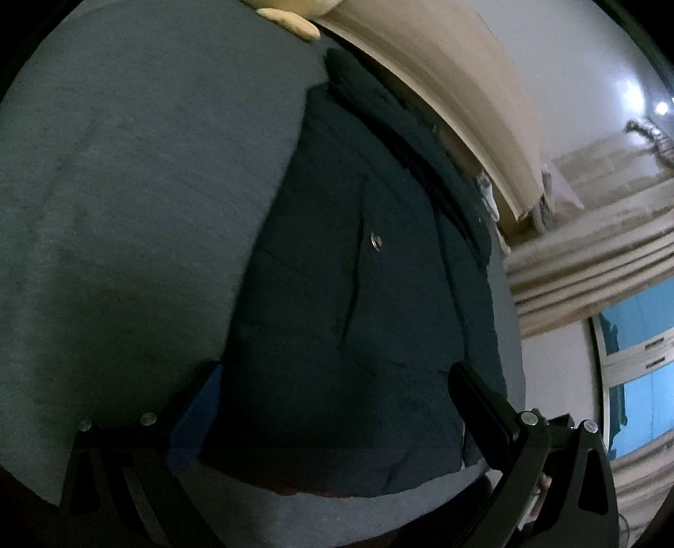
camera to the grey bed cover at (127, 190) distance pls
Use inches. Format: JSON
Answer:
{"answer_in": 3.7}
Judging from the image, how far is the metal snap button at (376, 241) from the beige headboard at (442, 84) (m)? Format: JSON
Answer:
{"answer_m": 0.616}
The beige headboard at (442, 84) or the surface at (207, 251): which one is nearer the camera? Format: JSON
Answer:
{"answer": "surface at (207, 251)"}
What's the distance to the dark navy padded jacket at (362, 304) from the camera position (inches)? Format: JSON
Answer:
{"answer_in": 7.1}
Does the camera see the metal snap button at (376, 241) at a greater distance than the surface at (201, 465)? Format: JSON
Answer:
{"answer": true}
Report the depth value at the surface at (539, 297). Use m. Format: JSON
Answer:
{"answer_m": 1.159}
